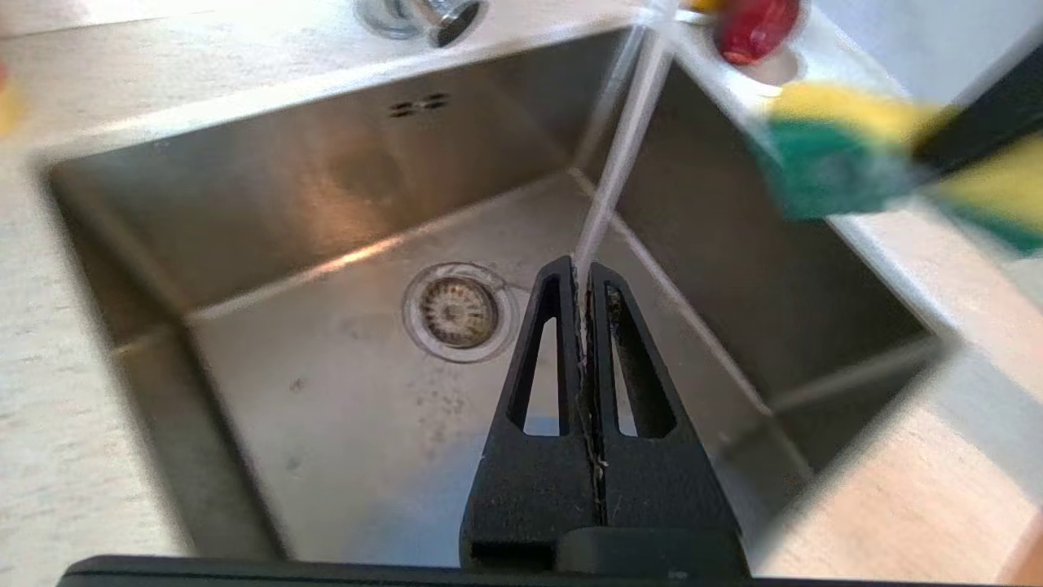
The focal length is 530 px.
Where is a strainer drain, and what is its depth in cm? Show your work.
Pixel: (458, 306)
Edges: (459, 262), (459, 362)
Size in the image = 362 - 262 = 100 px
Actual size ≈ 10.7 cm
Depth = focal length * actual size / size in the image = 530 * 10.7 / 100 = 56.7 cm
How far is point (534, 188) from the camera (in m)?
0.619
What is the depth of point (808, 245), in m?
0.462
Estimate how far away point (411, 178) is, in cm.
47.9
